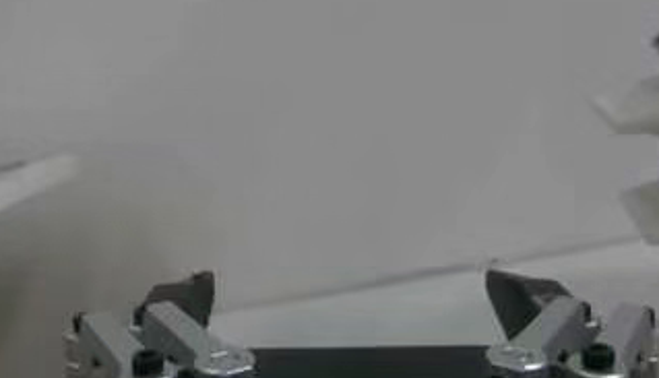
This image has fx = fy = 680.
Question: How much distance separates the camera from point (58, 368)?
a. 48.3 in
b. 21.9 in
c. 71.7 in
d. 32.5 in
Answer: d.

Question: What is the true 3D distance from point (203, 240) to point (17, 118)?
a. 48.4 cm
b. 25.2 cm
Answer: b.

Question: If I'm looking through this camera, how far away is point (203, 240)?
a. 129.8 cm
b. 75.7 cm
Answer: b.

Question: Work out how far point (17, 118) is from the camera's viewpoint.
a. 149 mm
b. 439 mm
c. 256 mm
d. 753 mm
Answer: d.

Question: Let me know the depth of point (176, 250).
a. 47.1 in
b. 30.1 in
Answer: b.

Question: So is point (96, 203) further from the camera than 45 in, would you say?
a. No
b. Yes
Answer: a.

